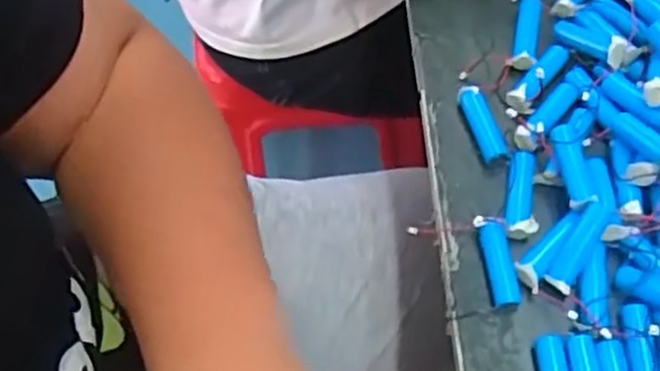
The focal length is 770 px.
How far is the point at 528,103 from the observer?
0.459m

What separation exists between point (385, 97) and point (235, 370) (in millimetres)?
506

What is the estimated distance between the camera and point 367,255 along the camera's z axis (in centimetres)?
58.8

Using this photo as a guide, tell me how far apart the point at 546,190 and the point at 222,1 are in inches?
15.87

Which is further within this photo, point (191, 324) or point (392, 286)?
point (392, 286)

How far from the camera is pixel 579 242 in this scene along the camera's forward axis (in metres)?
0.405

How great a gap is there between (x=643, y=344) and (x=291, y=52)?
1.589ft

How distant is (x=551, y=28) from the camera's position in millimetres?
498

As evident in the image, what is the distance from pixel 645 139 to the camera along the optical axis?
0.419 m

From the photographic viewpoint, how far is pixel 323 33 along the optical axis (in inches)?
29.74

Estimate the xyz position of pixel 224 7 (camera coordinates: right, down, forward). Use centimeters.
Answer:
(-10.0, -16.9, 73.2)

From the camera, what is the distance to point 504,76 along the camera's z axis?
1.558 ft

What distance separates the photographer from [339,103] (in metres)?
0.795

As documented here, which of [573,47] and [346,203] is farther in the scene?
[346,203]

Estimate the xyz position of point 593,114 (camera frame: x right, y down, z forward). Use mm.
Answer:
(155, -42, 445)

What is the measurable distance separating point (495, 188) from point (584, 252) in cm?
6.2

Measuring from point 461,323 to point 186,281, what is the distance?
16.4 cm

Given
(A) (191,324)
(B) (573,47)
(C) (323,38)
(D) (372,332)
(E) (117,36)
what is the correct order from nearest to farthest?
(A) (191,324) < (E) (117,36) < (B) (573,47) < (D) (372,332) < (C) (323,38)

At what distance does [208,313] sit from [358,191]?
12.63 inches

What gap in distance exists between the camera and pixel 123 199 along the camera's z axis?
1.112 ft

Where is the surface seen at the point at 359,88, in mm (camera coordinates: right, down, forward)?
(30, -96, 754)

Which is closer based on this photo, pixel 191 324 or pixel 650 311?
pixel 191 324

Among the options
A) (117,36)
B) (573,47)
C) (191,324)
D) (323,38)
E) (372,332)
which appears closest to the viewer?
(191,324)
